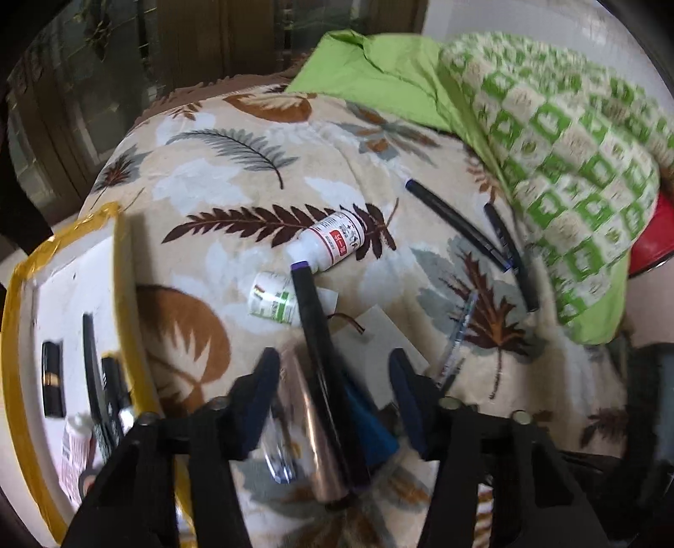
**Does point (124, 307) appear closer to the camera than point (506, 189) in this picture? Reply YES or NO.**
YES

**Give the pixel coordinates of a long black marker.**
(316, 337)

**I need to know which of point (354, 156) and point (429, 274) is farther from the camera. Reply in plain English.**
Point (354, 156) is the farther one.

